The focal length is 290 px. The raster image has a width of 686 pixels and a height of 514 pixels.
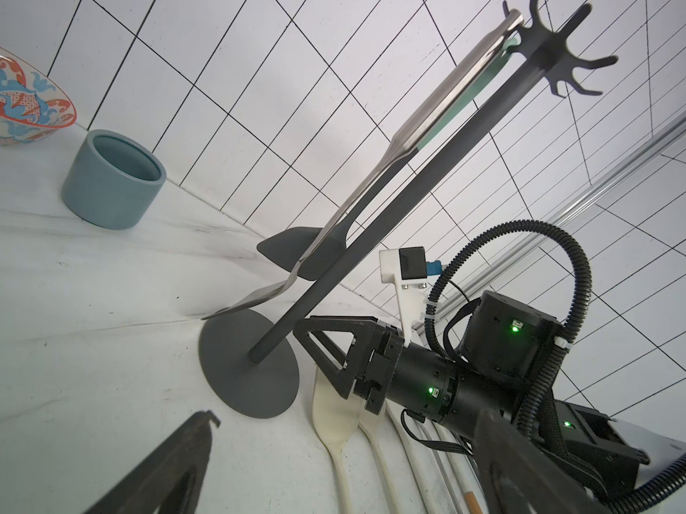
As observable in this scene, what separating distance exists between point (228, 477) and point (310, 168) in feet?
1.50

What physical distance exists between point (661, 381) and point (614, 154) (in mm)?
501

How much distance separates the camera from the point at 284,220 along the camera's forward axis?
60.1cm

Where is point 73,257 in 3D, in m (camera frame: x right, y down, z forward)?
(-0.249, 0.001, 0.256)

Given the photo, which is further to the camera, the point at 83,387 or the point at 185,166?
the point at 185,166

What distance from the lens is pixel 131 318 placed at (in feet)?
0.86

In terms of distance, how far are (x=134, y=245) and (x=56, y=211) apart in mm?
71

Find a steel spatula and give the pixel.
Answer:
(448, 87)

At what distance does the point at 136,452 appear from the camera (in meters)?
0.21

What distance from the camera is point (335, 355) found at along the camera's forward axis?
31.5 centimetres

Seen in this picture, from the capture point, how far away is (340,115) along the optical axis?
50.8 centimetres

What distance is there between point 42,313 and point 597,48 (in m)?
0.90

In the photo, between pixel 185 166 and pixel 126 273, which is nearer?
pixel 126 273

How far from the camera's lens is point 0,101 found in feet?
0.93

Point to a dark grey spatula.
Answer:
[280,247]

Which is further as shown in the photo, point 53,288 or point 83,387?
point 53,288

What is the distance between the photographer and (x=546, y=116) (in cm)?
63.0

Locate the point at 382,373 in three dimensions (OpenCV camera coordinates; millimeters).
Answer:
(33, 91, 241)

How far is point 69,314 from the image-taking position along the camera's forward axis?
0.23 m
